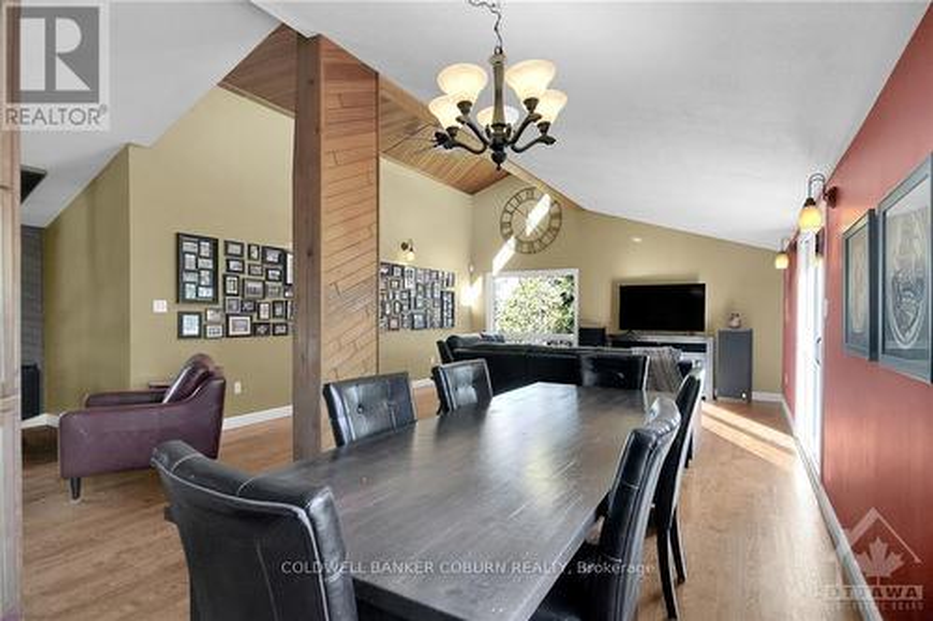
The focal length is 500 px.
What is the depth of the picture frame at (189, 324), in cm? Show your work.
Endpoints: (189, 311), (189, 338)
True span ~ 26.4 cm
Span in pixels = 338 - 311 = 27 px
Distance from the camera = focal length * true span / span in pixels = 500 * 26.4 / 27 = 488.9 cm
